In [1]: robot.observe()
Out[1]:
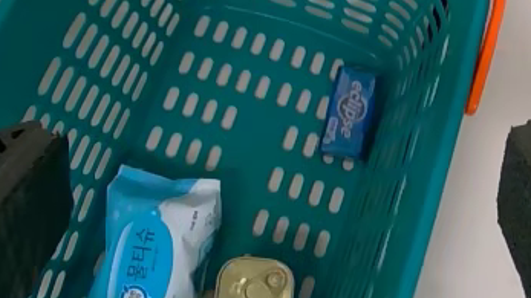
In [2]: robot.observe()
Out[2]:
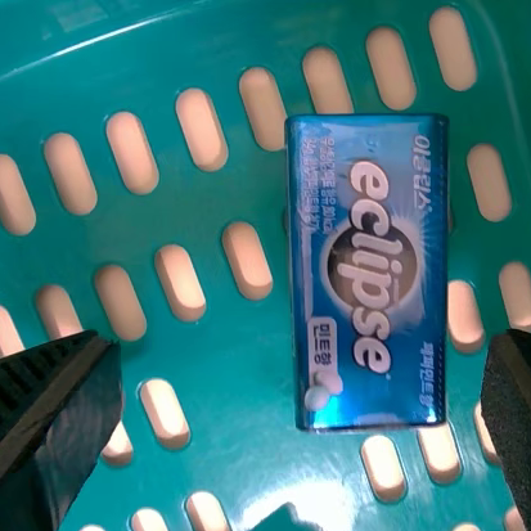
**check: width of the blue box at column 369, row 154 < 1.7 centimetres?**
no

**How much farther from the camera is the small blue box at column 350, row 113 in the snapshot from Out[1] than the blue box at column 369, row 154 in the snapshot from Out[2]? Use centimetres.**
38.8 centimetres

